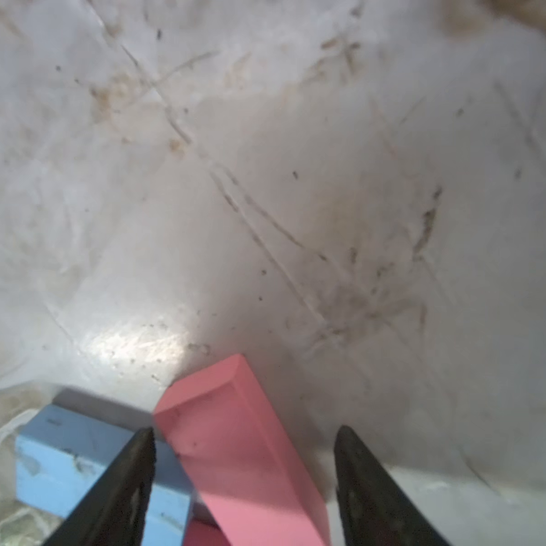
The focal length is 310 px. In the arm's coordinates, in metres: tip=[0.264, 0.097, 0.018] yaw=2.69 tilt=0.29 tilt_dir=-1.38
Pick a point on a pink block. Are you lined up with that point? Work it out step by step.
Pink block: pixel (220, 425)
Where the gripper would land: (247, 445)
Offset right in the image ≈ -0.007 m
Offset up in the image ≈ 0.013 m
Image right, in the arm's axes = (cos(yaw), sin(yaw)) = (cos(2.69), sin(2.69)) = (-0.900, 0.436)
Image up, in the arm's axes = (-sin(yaw), cos(yaw)) = (-0.436, -0.900)
Move = offset right × image right + offset up × image up = -0.007 × (-0.900, 0.436) + 0.013 × (-0.436, -0.900) = (0.001, -0.015) m
Goal = tip + move = (0.264, 0.097) + (0.001, -0.015) = (0.265, 0.082) m
Length of the move = √(0.001² + (-0.015)²) = 0.015 m
Lined up (within 0.02 m)? 0.015 < 0.02, so yes
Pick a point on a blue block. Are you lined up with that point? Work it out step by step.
Blue block: pixel (68, 446)
Where the gripper would land: (247, 445)
Offset right in the image ≈ -0.057 m
Offset up in the image ≈ -0.003 m
Image right, in the arm's axes = (cos(yaw), sin(yaw)) = (cos(2.69), sin(2.69)) = (-0.900, 0.436)
Image up, in the arm's axes = (-sin(yaw), cos(yaw)) = (-0.436, -0.900)
Move = offset right × image right + offset up × image up = -0.057 × (-0.900, 0.436) + (-0.003) × (-0.436, -0.900) = (0.053, -0.022) m
Goal = tip + move = (0.264, 0.097) + (0.053, -0.022) = (0.317, 0.075) m
Length of the move = √(0.053² + (-0.022)²) = 0.057 m
Lined up (within 0.02 m)? 0.057 ≥ 0.02, so no
